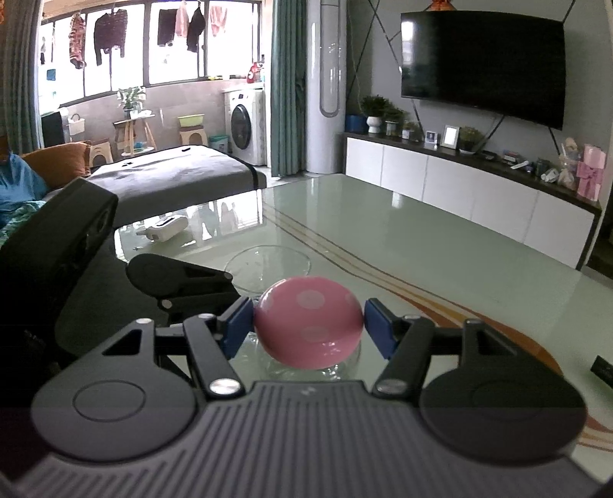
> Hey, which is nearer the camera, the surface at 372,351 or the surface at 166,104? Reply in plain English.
The surface at 372,351, I think.
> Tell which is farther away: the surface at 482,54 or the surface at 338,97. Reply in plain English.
The farther one is the surface at 338,97.
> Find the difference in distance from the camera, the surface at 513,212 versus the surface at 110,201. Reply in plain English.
It's 1.24 m deeper.
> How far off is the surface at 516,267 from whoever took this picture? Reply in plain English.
The surface at 516,267 sits about 0.44 m away.
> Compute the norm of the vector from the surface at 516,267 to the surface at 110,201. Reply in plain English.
About 0.58 m apart.
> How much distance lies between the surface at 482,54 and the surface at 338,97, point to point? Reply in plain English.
Looks like 1.29 m.
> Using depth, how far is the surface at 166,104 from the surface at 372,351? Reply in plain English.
The distance is about 3.27 m.
